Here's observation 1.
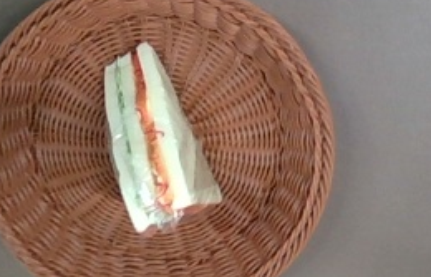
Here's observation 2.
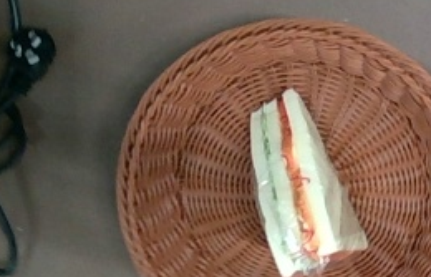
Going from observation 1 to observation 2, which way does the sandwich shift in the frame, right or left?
Right
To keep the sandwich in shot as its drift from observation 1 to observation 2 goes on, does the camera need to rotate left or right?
Right
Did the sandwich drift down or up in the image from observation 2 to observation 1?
Up
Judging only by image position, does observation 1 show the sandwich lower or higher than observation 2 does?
Higher
